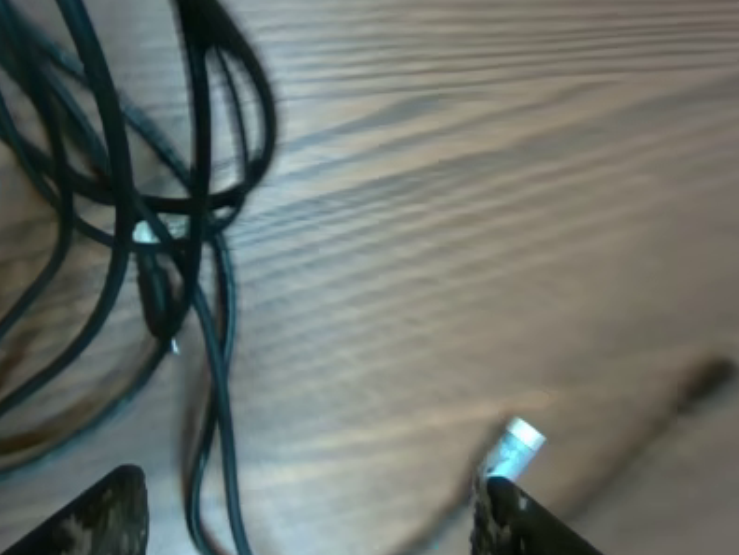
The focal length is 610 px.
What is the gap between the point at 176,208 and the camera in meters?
0.20

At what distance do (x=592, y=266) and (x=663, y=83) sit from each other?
83 millimetres

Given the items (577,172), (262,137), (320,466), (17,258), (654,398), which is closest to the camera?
(17,258)

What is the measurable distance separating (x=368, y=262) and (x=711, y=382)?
184mm

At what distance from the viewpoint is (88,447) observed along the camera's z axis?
193 mm

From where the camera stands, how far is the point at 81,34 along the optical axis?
0.18 metres

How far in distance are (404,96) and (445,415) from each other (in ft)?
0.41

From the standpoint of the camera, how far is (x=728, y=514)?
0.31m

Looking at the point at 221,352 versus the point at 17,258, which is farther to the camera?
the point at 221,352

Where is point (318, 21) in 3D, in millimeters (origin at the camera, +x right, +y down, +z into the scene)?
(-18, -87, 208)

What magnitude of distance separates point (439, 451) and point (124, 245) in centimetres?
14.4

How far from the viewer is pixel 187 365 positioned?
20.3cm

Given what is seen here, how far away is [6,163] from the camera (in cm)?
17.6

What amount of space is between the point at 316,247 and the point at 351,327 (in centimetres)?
3.3

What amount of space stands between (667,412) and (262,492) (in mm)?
189

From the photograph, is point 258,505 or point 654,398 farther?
point 654,398

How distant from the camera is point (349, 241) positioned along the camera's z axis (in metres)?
0.22

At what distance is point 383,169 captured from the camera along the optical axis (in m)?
0.22

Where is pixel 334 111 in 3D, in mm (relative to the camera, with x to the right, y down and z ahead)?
(-13, -58, 213)

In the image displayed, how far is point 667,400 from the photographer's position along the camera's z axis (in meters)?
0.29

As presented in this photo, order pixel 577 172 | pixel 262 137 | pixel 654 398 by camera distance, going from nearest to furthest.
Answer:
pixel 262 137, pixel 577 172, pixel 654 398

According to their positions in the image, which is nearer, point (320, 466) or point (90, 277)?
point (90, 277)

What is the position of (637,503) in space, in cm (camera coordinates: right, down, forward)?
(12.3, 10.4, 28.6)
